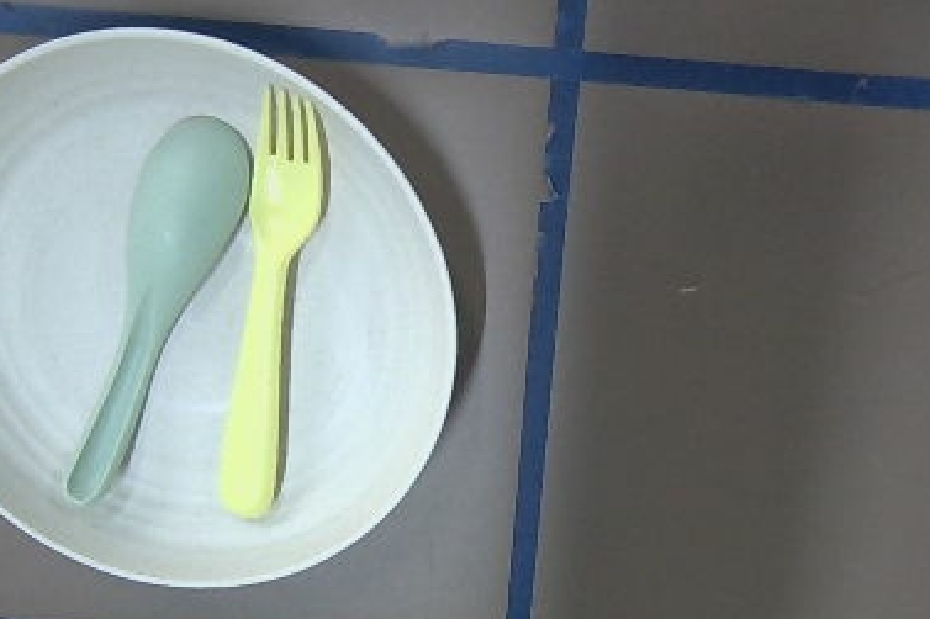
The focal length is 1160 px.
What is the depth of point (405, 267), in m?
0.409
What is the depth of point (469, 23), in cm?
38.5
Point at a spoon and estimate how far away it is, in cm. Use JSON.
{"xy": [146, 302], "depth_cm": 40.9}
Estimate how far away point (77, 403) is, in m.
0.431
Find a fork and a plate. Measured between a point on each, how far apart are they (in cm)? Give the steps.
Fork: pixel (262, 302), depth ≈ 40.9 cm
Plate: pixel (11, 450), depth ≈ 42.5 cm
Difference in the image plane ≈ 11.0 cm
Depth difference = 42.5 − 40.9 = 1.6 cm
Straight-line distance = √(difference in the image plane² + depth difference²) = √(11.0² + 1.6²) = 11.1 cm
